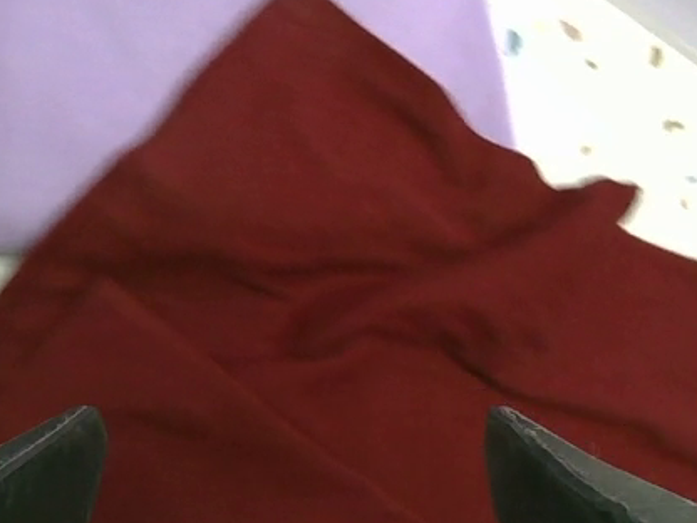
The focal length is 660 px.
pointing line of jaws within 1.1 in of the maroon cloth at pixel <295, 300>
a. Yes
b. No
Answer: b
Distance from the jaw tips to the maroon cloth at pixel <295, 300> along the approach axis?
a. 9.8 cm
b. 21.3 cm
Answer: a
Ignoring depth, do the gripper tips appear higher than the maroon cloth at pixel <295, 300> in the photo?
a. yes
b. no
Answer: b
